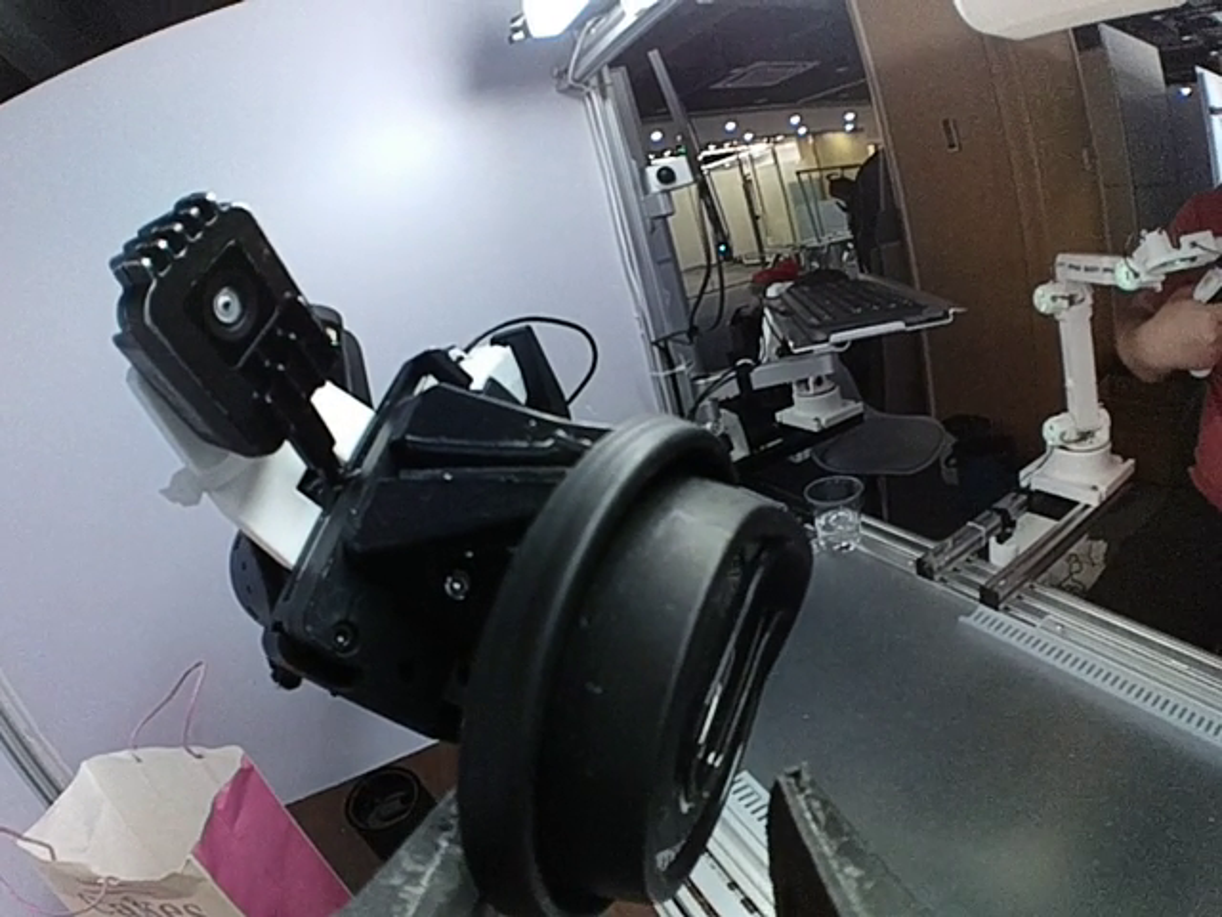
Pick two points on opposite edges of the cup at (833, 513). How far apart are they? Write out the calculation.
Physical size: about 7.5 cm
Endpoints: (812, 513), (860, 513)
Size in the image = 860 - 812 = 48 px
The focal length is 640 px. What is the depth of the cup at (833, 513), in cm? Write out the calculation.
Distance = focal length * physical size / size in the image = 640 * 7.5 / 48 = 100.0 cm
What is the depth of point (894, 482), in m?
1.45
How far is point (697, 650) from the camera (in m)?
0.08
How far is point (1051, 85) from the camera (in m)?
1.96
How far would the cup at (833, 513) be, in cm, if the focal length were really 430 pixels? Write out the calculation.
Distance = focal length * physical size / size in the image = 430 * 7.5 / 48 = 67.2 cm
